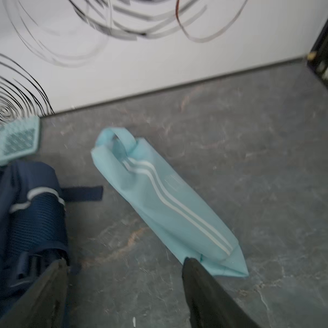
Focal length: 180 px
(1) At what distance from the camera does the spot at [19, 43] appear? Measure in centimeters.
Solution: about 33.2 centimeters
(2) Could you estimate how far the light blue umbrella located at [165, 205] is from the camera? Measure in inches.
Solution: about 9.1 inches
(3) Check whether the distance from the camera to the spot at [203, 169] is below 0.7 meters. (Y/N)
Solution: Y
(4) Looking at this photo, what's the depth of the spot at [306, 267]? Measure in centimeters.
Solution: about 24.5 centimeters
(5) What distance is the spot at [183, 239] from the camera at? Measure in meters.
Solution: about 0.208 meters
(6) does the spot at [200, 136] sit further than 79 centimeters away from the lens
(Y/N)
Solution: N
